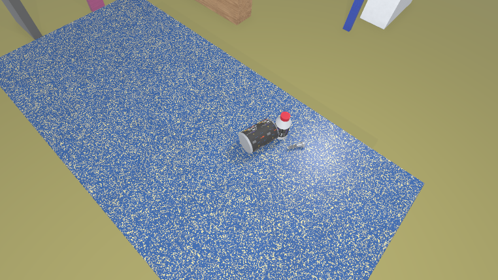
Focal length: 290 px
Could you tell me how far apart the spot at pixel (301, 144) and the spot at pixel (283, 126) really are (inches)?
3.8
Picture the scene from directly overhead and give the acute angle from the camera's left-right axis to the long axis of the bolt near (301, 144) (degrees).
18
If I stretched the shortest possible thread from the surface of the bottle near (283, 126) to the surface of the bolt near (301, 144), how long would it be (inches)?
1.4
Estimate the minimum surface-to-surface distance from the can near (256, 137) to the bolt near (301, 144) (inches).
1.7
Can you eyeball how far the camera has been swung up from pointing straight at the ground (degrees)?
32
